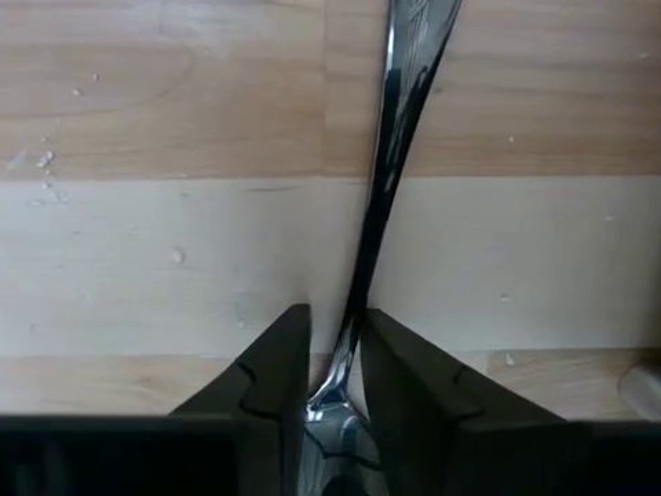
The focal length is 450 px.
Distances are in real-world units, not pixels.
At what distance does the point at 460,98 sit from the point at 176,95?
60 millimetres

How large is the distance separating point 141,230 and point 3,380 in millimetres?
57

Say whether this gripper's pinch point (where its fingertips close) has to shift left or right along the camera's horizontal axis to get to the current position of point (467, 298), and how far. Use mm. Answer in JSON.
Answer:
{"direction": "right", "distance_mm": 32}

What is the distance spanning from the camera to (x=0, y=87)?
0.289 ft

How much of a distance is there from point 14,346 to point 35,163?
0.048m

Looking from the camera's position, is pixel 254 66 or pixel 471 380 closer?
pixel 471 380

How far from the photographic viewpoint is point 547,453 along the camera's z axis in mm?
42

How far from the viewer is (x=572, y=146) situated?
0.104 m

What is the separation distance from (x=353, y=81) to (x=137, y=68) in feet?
0.148

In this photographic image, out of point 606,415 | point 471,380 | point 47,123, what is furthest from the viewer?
point 606,415

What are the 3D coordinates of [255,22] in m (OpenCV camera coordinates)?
(-0.015, -0.046, 0.090)

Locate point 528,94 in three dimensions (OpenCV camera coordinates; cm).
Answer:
(4.2, -3.3, 9.9)

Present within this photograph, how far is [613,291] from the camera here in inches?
4.58

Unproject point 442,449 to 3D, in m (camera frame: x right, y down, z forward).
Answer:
(0.015, 0.028, 0.063)

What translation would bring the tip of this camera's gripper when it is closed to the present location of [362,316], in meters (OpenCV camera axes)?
(0.007, -0.002, 0.002)

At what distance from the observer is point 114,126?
0.093 metres

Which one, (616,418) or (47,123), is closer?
(47,123)

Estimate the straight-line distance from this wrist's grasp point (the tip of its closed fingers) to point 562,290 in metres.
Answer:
0.057

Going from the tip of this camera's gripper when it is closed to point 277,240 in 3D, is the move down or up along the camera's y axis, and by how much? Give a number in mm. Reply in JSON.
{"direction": "up", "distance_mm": 21}

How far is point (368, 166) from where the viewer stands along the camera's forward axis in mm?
101

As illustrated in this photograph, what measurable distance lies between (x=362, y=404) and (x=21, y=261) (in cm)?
9.2

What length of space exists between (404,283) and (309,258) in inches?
0.94

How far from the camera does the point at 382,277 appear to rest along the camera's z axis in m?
0.109

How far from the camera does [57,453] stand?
1.32 inches

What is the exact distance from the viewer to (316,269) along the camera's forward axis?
107mm

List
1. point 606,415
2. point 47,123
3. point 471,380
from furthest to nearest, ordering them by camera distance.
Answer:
point 606,415 > point 47,123 > point 471,380
